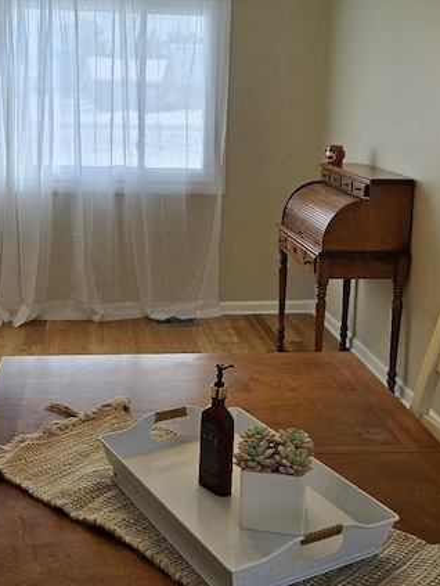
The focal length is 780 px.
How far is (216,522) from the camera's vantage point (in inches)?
51.8

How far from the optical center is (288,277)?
17.4 ft

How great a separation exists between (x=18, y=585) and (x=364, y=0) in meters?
3.96

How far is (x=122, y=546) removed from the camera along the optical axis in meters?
1.33

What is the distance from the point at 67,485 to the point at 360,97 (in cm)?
352

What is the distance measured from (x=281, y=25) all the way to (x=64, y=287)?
86.7 inches

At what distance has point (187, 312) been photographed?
522cm

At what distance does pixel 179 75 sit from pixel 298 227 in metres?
1.38

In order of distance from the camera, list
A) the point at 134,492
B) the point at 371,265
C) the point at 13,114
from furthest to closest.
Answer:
the point at 13,114
the point at 371,265
the point at 134,492

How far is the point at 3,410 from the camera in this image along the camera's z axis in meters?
1.78

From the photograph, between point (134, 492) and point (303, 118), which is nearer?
point (134, 492)

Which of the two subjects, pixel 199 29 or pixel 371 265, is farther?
pixel 199 29

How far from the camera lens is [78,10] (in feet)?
15.1

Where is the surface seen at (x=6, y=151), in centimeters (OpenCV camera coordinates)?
(-131, -87, 471)

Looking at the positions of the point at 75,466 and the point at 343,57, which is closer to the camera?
the point at 75,466

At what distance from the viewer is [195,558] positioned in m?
1.26

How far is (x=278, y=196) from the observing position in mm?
5216

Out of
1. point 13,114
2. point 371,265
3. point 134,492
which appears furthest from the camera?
point 13,114

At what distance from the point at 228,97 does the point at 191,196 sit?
681 millimetres

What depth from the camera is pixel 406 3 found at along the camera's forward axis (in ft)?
12.5

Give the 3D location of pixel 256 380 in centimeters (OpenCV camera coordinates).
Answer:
(9, 22, 201)

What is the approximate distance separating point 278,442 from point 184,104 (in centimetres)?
388

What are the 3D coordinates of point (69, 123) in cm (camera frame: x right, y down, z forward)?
(-94, -105, 478)
